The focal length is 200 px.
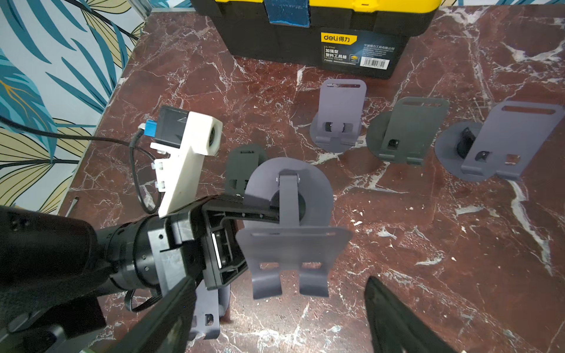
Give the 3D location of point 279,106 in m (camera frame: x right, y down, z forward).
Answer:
(0.005, -0.122, 0.384)

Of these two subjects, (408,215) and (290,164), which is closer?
(290,164)

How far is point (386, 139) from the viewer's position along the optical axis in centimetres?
27.5

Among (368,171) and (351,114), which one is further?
(368,171)

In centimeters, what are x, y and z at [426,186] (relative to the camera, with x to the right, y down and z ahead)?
(22.2, 1.7, 29.5)

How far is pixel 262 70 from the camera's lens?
415mm

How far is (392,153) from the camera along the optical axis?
0.28 metres

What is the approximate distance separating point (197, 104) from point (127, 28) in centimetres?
38.7

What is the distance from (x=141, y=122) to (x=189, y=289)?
1.576 feet

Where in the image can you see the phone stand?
(293, 254)

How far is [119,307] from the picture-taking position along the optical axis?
35.3 cm

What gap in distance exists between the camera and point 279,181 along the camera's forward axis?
174 millimetres

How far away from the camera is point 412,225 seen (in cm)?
28.6

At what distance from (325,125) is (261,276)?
0.739 feet

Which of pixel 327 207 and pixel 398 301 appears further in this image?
pixel 327 207

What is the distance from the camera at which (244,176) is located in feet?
1.13

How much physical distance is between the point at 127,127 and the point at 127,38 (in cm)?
30.0

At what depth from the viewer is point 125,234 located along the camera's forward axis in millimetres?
170
